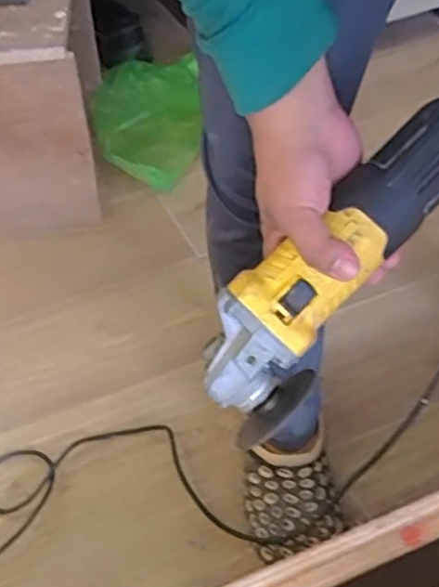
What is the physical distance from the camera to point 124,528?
0.786 meters

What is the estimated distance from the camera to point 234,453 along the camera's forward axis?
0.865 meters

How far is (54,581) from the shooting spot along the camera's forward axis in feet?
2.406

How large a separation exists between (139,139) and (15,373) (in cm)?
53.3

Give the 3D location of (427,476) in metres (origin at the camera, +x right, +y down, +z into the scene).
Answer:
(0.254, 0.230, 0.829)

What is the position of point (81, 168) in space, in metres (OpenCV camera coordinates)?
(-0.227, -0.197, 1.069)

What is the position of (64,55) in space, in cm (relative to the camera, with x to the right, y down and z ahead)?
(-22.0, -32.7, 93.7)

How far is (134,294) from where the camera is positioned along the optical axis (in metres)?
1.056

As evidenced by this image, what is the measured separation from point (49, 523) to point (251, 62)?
0.595 m

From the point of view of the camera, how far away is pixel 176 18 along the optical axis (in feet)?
5.577

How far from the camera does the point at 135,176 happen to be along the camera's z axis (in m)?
1.213

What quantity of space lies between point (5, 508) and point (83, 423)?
155mm

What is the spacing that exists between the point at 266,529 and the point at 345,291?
37.0 cm

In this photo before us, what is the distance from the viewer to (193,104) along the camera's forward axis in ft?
4.489

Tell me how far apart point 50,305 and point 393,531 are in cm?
66.8

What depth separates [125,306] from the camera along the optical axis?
1.041 meters

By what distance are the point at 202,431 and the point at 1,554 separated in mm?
302

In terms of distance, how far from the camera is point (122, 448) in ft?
2.814
